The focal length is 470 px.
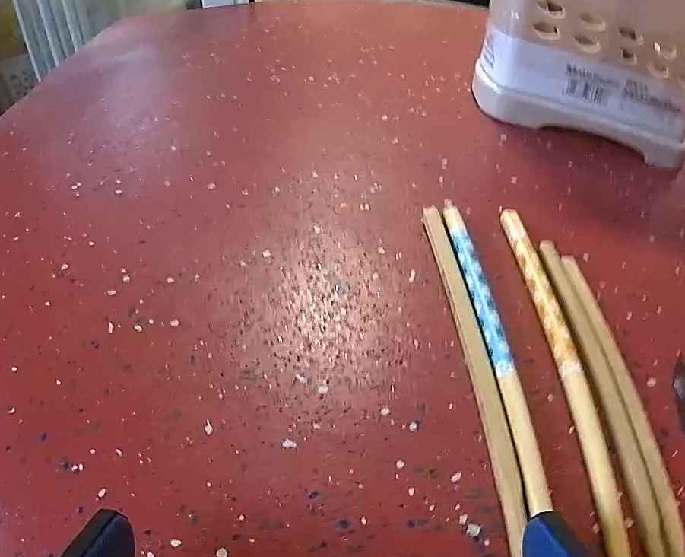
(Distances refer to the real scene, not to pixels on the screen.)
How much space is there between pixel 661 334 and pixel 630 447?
0.064 meters

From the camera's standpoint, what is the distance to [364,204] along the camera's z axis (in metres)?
0.207

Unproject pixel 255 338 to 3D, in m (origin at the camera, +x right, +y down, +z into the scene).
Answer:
(-0.029, 0.020, 0.156)

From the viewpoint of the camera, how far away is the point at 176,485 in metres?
0.119

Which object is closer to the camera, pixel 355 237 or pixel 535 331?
pixel 535 331

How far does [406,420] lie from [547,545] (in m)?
0.058

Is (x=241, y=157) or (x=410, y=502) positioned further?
(x=241, y=157)

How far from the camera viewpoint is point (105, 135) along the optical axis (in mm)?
269

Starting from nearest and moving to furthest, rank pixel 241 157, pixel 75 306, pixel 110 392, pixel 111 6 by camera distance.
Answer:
pixel 110 392 → pixel 75 306 → pixel 241 157 → pixel 111 6

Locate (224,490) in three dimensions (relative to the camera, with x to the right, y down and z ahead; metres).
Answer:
(-0.033, 0.058, 0.119)

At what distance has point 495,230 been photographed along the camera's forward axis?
19.7cm

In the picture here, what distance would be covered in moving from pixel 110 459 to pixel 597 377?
0.532 ft

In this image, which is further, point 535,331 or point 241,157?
point 241,157

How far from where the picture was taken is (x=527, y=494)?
115 mm

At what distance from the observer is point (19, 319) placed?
0.164 metres

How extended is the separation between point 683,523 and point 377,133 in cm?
23.1

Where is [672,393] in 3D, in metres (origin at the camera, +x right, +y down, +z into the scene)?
(0.126, 0.036, 0.142)

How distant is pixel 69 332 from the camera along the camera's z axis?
0.158m

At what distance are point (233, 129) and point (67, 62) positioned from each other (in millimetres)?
327

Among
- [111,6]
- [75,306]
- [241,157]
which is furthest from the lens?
[111,6]

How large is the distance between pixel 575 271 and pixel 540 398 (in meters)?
0.061

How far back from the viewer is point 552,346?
151 millimetres

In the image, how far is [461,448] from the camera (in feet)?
0.422
